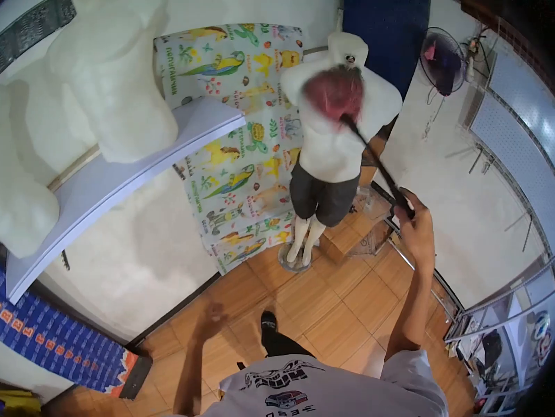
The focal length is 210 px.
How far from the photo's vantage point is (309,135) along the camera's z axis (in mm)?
700

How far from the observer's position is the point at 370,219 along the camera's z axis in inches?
66.15

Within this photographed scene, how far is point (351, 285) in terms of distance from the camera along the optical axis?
5.075ft

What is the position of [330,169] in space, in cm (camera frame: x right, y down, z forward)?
(20.5, -14.9, 79.1)

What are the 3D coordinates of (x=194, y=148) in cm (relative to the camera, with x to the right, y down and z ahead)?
(-26.2, -19.4, 62.6)

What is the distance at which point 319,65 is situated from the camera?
559mm

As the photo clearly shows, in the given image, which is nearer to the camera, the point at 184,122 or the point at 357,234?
the point at 184,122

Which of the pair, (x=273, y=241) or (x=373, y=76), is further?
(x=273, y=241)

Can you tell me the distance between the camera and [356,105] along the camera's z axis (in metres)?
0.555

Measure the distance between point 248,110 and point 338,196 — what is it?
2.088 ft

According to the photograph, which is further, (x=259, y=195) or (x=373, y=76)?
(x=259, y=195)

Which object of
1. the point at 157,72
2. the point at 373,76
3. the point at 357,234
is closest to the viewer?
the point at 373,76

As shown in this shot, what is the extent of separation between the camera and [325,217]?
1.196 meters

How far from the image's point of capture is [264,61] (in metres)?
0.967

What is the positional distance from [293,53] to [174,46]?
2.356 feet

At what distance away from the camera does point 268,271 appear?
1.628 meters

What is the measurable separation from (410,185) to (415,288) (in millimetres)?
1483

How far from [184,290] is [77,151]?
114.3 cm

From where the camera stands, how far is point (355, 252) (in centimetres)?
170.8

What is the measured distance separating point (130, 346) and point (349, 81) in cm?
184.4

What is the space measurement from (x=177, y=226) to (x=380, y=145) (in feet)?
5.492

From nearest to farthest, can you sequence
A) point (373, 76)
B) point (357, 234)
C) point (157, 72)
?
1. point (373, 76)
2. point (157, 72)
3. point (357, 234)

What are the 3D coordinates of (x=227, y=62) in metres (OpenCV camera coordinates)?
(-0.210, -0.687, 0.808)
